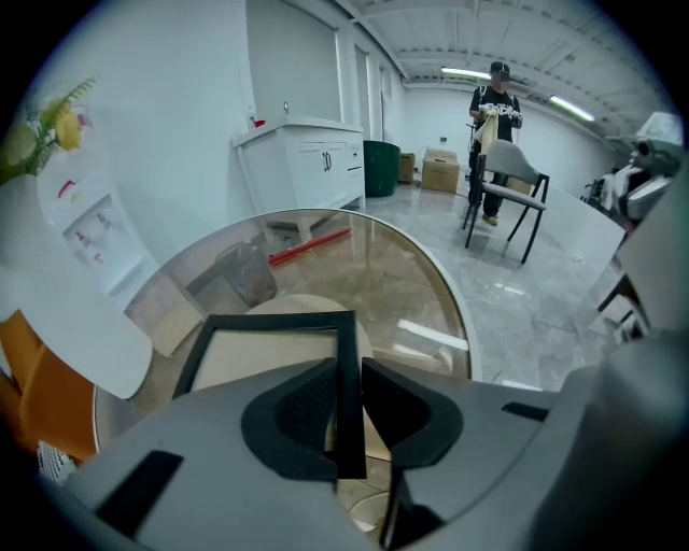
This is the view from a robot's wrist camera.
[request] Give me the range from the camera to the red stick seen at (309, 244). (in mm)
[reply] around 223 mm
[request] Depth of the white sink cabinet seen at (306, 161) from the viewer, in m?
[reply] around 0.810 m
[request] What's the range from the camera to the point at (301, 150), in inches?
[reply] around 29.5 in
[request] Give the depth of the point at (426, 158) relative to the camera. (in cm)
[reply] around 216.6 cm
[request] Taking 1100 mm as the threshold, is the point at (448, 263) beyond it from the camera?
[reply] no
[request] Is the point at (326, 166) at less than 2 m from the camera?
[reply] yes
